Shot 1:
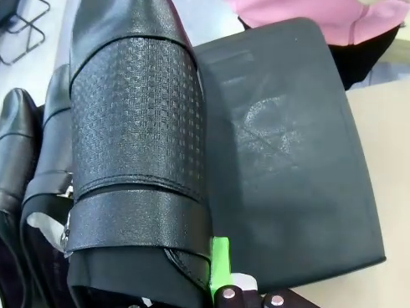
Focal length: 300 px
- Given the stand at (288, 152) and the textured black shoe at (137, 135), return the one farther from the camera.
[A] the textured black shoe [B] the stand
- [B]
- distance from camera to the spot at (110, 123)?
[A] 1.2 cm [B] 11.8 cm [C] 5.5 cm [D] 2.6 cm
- [B]
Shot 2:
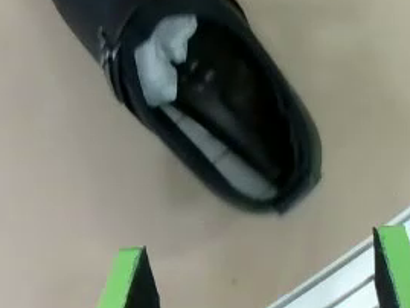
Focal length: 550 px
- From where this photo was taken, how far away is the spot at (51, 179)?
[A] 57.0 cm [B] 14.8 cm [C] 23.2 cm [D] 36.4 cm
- [D]
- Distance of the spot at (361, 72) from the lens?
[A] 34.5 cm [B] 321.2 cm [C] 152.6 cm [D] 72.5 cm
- [A]
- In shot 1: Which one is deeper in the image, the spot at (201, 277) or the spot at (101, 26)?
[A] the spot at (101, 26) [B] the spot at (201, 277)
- [A]
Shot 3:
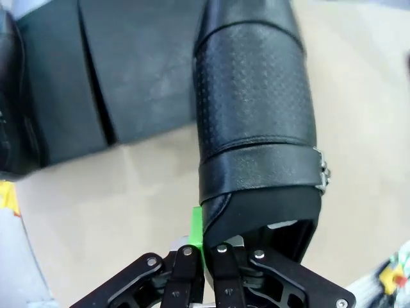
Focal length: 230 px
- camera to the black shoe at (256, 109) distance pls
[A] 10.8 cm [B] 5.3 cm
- [A]
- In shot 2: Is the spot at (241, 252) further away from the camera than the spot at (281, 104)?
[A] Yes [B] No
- [A]
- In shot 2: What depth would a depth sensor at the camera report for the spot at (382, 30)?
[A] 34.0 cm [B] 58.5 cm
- [A]
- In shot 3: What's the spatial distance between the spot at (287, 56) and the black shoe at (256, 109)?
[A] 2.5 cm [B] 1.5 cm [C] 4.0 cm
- [C]
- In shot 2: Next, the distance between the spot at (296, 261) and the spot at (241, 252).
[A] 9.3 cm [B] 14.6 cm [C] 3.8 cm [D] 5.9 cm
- [C]
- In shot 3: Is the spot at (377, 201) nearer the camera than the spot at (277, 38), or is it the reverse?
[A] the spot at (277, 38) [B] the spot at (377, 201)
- [A]
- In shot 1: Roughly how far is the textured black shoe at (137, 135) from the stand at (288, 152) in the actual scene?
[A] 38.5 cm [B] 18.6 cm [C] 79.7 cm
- [B]
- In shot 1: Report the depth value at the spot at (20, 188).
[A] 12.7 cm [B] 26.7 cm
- [B]
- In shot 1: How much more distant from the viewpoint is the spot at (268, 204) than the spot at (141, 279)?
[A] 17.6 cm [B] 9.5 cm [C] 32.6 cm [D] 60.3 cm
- [A]
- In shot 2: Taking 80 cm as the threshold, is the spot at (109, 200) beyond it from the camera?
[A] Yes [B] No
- [B]
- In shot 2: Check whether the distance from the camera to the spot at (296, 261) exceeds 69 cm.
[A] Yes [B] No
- [B]
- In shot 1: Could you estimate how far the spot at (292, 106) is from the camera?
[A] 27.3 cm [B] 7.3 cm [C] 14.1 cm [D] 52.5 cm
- [A]
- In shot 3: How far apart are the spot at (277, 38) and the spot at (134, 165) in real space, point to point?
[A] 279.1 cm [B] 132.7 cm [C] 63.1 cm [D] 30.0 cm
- [D]
